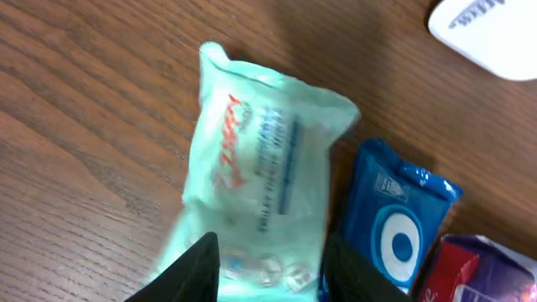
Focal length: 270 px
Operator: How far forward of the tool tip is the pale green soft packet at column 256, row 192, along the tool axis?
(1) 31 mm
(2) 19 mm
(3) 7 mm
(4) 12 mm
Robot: 1
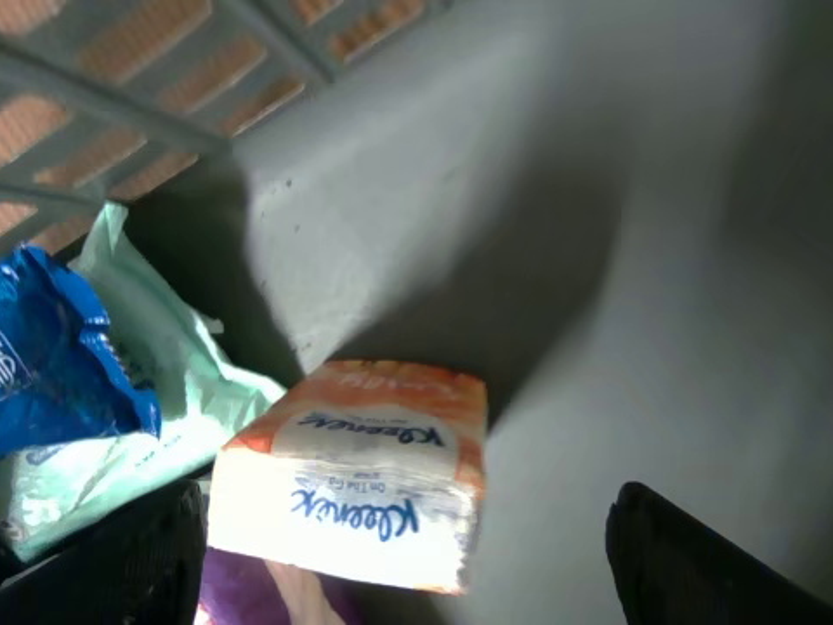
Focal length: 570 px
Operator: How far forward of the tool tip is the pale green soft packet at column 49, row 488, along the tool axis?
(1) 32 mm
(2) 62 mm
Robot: 2
